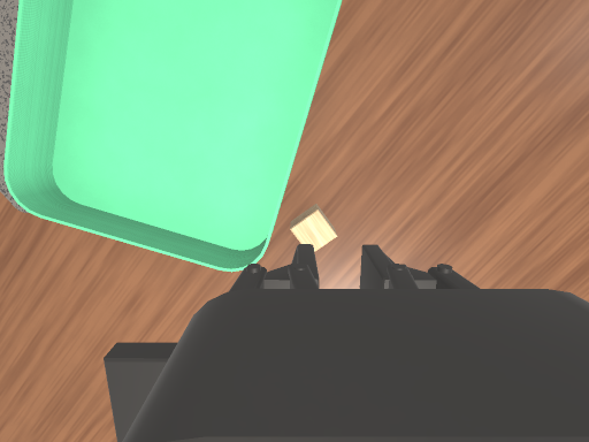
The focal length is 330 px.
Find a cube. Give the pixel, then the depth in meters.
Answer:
(313, 228), 0.242 meters

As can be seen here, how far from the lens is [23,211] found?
0.886 feet

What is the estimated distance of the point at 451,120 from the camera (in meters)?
0.246

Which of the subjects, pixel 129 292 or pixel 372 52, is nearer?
pixel 372 52

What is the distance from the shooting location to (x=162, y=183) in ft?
0.849

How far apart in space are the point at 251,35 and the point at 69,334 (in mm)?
299

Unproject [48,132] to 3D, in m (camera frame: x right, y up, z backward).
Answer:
(-0.184, 0.066, -0.244)

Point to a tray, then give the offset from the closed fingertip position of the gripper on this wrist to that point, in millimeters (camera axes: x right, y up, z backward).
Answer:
(163, 117), offset (-116, 97, -111)

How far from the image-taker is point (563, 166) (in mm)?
252

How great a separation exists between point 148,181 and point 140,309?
0.115 meters

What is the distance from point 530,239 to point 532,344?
0.912 feet

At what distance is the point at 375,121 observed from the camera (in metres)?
0.248

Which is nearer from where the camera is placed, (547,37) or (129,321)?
(547,37)

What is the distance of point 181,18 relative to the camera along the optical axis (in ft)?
0.759

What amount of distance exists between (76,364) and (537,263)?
41.7 cm

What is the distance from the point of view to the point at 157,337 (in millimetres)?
295

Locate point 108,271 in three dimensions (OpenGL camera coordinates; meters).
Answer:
(-0.160, -0.043, -0.281)

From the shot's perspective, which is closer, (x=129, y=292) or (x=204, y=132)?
(x=204, y=132)

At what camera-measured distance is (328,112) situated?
0.247 m
